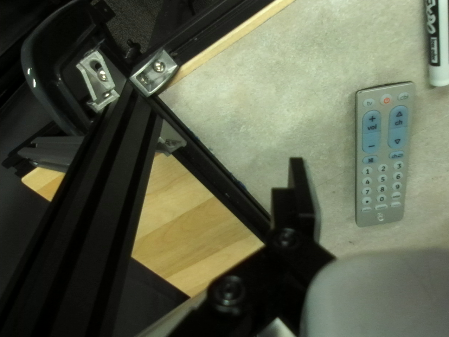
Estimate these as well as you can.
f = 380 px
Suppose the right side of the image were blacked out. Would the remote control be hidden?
yes

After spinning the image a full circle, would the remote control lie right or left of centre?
right

